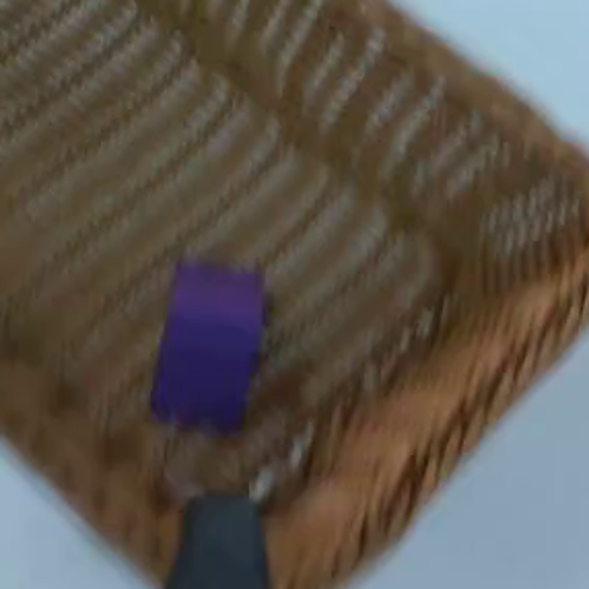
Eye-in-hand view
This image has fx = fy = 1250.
Does the basket at pixel (106, 75) come after or before the image centre in a left-to-right scan?
Answer:
before
A hand reaching in from which edge of the photo is less likely to knock the basket at pixel (106, 75), right or left?
Answer:
right
